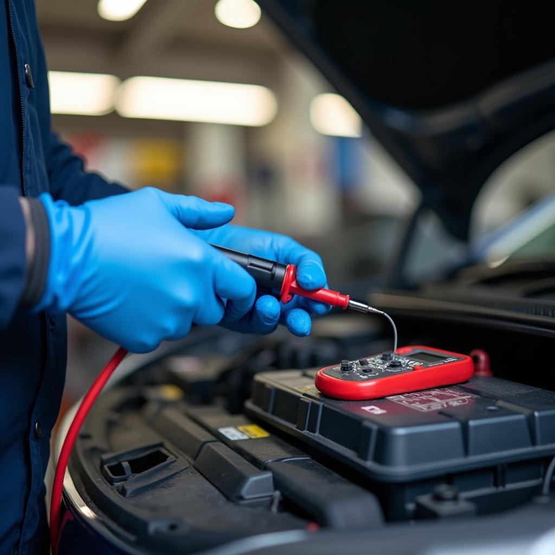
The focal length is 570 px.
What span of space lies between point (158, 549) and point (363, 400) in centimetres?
33

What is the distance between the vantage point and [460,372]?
0.87m

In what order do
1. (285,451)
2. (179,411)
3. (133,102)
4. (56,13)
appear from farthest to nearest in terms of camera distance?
1. (133,102)
2. (56,13)
3. (179,411)
4. (285,451)

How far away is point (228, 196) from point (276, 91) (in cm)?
168

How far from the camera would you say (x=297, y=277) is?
2.96 feet

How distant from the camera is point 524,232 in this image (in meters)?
1.71

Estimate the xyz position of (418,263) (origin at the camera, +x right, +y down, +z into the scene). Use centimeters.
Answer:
(82, -8, 330)

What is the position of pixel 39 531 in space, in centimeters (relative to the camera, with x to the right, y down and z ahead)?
(-37, 40, 89)

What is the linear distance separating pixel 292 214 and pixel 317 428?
7231 mm

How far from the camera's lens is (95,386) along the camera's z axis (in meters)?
0.87

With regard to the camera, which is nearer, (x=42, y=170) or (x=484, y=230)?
(x=42, y=170)

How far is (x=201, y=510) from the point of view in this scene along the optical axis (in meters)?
0.70

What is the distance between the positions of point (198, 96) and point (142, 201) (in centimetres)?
708

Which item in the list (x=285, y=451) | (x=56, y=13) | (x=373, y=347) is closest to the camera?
(x=285, y=451)

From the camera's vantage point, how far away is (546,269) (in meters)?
1.35

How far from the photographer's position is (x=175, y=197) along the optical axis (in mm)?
866

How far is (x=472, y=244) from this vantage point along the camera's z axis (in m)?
1.88

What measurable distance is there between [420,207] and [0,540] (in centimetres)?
126

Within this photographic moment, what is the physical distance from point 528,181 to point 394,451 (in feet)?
32.1

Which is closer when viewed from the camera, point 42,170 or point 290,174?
point 42,170

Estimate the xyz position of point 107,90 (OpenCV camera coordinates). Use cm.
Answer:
(-218, -239, 730)

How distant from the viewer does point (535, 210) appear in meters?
1.70

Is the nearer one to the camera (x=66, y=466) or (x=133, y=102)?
(x=66, y=466)
